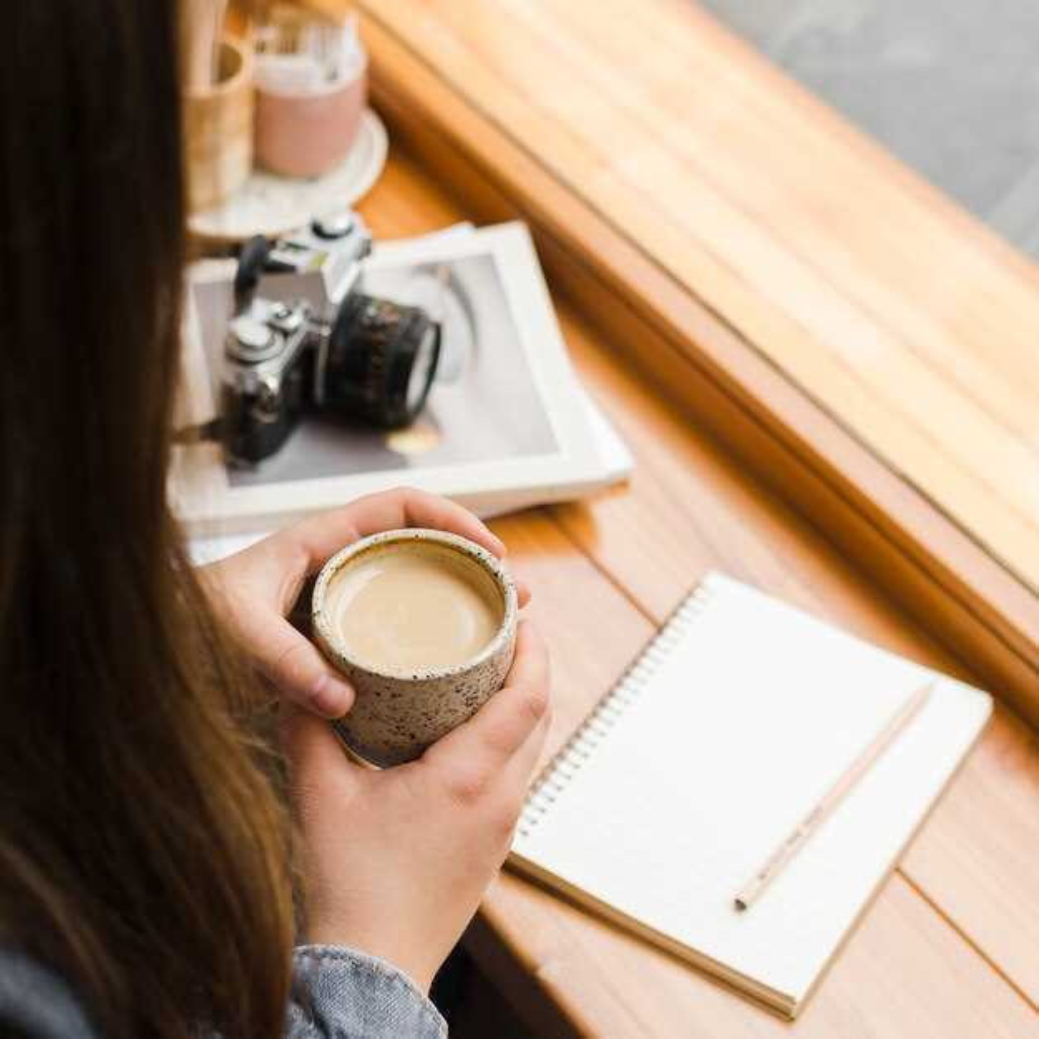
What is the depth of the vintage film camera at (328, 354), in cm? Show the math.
Opposite edges: (350, 212), (350, 428)
True span ≈ 13.3 cm
Span in the image = 428 - 212 = 216 px
Focal length ≈ 1360 px
Depth = focal length × true span / span in the image = 1360 × 13.3 / 216 = 83.7 cm
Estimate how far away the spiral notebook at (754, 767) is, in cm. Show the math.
Opposite edges: (839, 628), (660, 946)
True span ≈ 19.3 cm
Span in the image = √((839 - 660)² + (946 - 628)²) = 365 px
Depth = focal length × true span / span in the image = 1360 × 19.3 / 365 = 71.9 cm
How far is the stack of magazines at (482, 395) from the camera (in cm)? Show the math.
Opposite edges: (170, 493), (630, 455)
True span ≈ 29.5 cm
Span in the image = √((630 - 170)² + (493 - 455)²) = 462 px
Depth = focal length × true span / span in the image = 1360 × 29.5 / 462 = 86.8 cm
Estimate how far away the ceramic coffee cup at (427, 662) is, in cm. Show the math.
Opposite edges: (411, 528), (411, 761)
True span ≈ 10.3 cm
Span in the image = 761 - 528 = 233 px
Depth = focal length × true span / span in the image = 1360 × 10.3 / 233 = 60.1 cm
